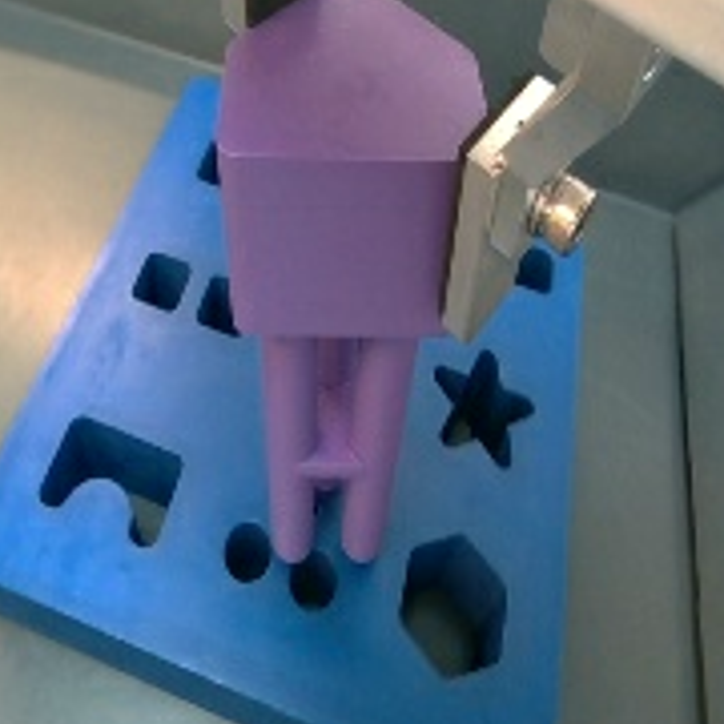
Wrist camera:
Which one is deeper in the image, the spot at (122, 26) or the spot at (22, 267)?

the spot at (122, 26)

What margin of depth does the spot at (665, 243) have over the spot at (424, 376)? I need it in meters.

0.125 m

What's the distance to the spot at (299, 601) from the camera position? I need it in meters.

0.268 m

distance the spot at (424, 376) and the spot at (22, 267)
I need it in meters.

0.231 m

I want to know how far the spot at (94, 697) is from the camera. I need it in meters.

0.258 m

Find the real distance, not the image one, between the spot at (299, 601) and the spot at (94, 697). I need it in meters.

0.090 m

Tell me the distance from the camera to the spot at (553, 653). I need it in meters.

0.240 m

